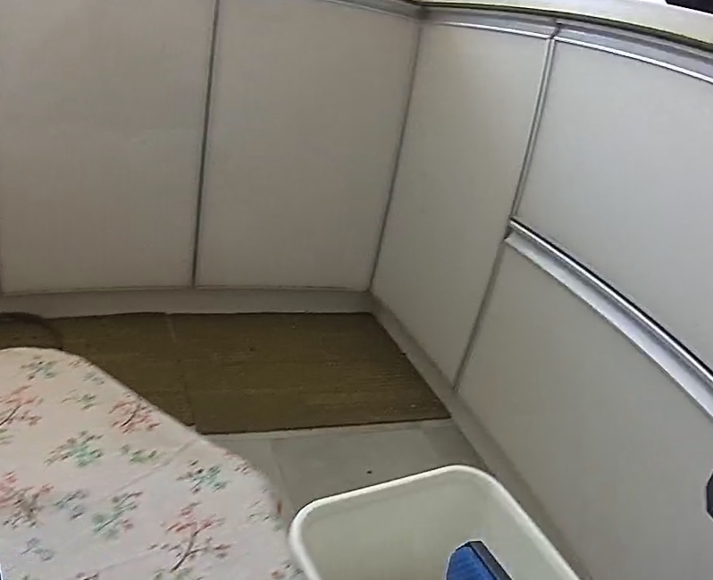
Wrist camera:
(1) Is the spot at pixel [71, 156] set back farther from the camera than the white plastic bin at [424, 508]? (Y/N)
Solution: Y
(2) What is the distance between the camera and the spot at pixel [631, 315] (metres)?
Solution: 0.625 m
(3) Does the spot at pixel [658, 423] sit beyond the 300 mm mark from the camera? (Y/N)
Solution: Y
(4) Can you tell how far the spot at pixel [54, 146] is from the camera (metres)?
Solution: 0.870 m
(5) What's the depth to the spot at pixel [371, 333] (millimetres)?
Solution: 1271 mm
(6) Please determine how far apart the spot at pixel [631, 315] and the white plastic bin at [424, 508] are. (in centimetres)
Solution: 35.5 cm
